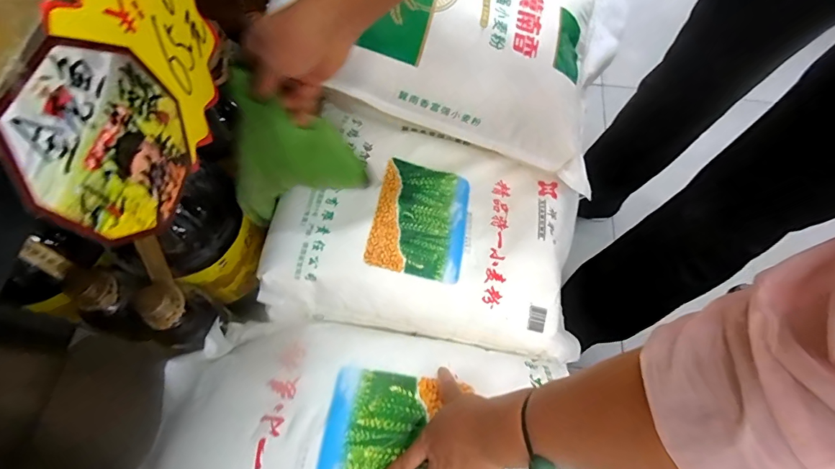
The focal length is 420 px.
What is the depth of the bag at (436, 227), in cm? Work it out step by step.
Edges: (279, 203), (571, 245)
True size ≈ 38.4 cm
Size in the image = √((571 − 279)² + (245 − 203)²) = 295 px
Distance from the camera = focal length × true size ÷ size in the image = 420 × 38.4 ÷ 295 = 54.7 cm
